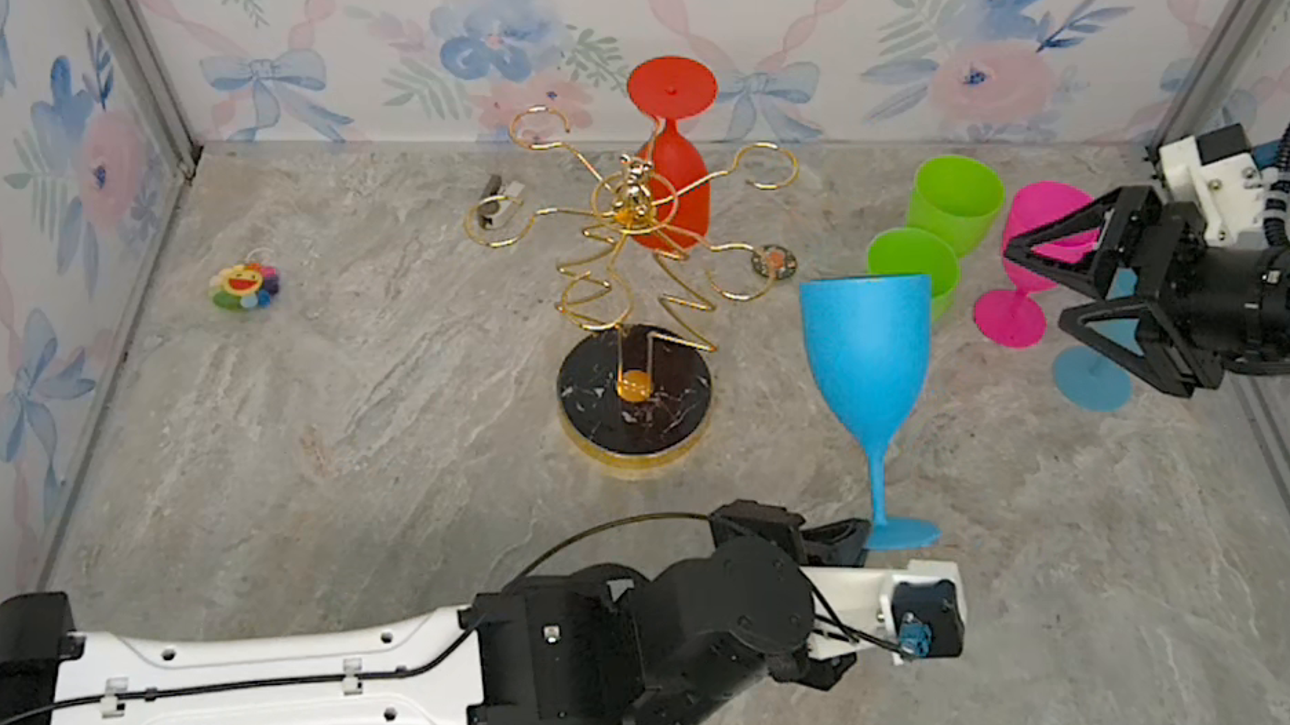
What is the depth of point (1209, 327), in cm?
54.7
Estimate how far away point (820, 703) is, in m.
0.838
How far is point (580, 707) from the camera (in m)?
0.482
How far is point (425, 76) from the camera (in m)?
1.196
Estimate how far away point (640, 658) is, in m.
0.487
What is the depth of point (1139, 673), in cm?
86.1
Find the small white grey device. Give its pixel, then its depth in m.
(498, 192), 1.167 m
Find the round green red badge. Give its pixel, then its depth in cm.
(777, 265), 112.2 cm
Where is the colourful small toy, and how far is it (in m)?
(248, 286), 1.085 m
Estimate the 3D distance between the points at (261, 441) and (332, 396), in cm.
7.9
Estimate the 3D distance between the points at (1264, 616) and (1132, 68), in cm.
60.8
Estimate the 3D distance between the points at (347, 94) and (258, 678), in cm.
86.7
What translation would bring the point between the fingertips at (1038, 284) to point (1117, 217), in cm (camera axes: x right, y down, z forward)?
0.8, -3.9, -8.5
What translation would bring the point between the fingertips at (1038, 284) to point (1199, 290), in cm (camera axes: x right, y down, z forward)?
4.4, 0.0, -10.2
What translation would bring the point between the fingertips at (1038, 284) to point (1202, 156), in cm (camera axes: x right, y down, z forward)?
8.1, -7.7, -3.9
